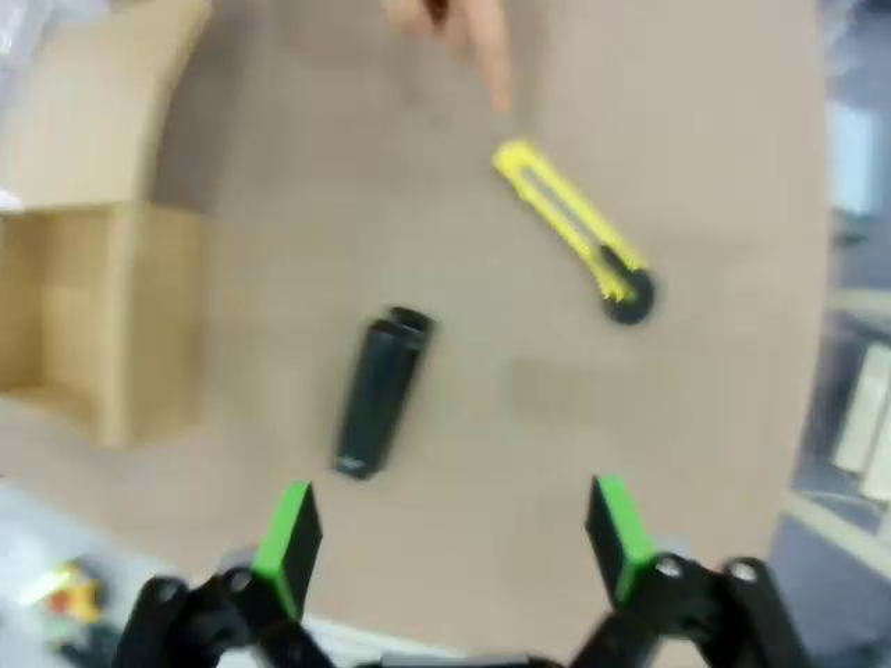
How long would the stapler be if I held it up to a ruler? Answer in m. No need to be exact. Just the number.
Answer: 0.12
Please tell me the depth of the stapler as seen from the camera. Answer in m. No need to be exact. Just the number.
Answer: 0.31
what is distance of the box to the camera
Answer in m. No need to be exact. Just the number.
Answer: 0.41
